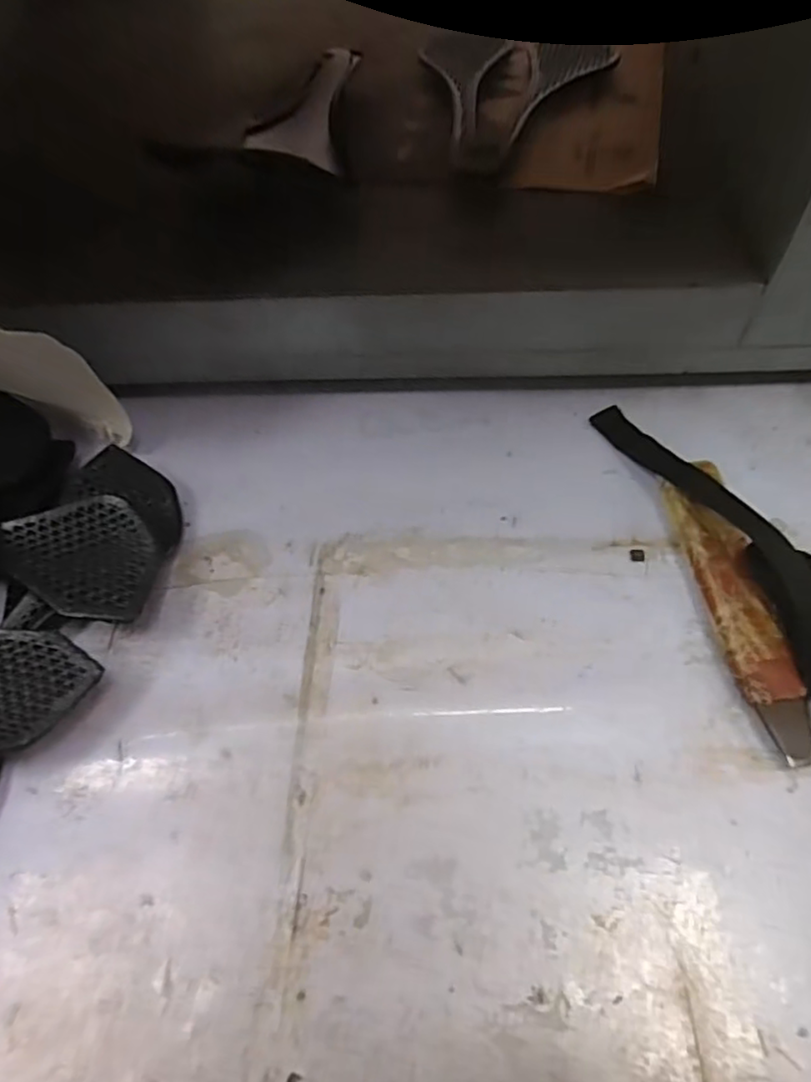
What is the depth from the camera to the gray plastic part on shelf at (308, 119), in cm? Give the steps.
Edge pixels: (345, 48), (312, 166)
True size across the view ≈ 9.0 cm
Size in the image = sqrt((345 - 312)^2 + (166 - 48)^2) = 123 px
Focal length ≈ 630 px
Depth = focal length * true size / size in the image = 630 * 9.0 / 123 = 46.1 cm
